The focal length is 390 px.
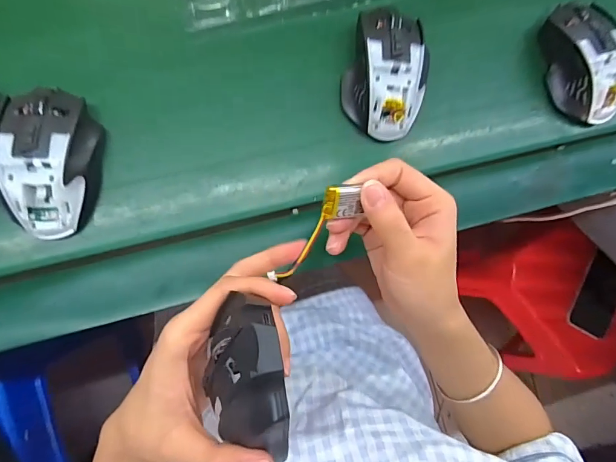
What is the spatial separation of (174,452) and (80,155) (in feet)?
0.74

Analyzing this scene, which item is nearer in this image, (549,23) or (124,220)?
(124,220)

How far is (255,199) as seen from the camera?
346mm

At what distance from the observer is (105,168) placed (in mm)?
330

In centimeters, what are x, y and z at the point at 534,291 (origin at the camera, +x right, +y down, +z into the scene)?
(41.2, 11.0, 73.2)

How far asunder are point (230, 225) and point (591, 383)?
4.862 feet

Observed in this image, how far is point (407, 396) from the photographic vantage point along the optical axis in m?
0.46

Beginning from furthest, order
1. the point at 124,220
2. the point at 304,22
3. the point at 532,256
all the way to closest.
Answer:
the point at 532,256
the point at 304,22
the point at 124,220

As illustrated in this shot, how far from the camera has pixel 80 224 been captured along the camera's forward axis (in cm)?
31.3

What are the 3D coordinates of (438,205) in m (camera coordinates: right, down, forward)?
(0.081, -0.016, 0.249)

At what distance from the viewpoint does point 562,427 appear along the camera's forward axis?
4.576 ft

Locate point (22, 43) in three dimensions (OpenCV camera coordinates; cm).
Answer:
(-45.3, -29.8, 60.9)

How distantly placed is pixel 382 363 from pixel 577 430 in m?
1.32

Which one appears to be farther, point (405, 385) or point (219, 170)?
point (405, 385)

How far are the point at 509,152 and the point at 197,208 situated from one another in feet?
0.99

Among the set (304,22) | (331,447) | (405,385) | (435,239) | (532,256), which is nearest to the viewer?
(435,239)

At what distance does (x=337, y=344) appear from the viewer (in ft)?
1.61

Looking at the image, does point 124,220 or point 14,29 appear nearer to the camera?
point 124,220

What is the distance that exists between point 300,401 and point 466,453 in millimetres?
136

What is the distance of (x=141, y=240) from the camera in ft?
1.09

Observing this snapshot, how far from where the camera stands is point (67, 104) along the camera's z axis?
12.22 inches

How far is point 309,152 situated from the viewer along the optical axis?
1.197 ft

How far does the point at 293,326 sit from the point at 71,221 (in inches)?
10.95
